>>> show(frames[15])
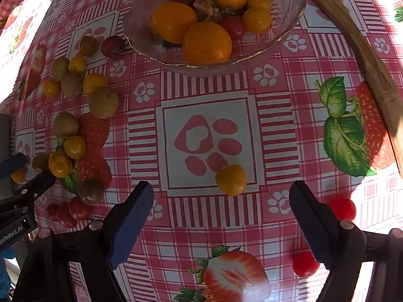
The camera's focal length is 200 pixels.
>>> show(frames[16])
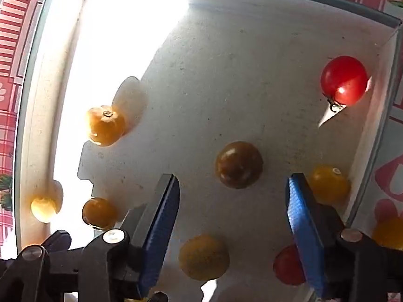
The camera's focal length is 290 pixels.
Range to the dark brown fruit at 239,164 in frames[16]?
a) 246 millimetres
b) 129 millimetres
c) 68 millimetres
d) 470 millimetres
b) 129 millimetres

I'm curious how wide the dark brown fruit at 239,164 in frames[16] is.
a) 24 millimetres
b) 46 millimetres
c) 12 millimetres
a) 24 millimetres

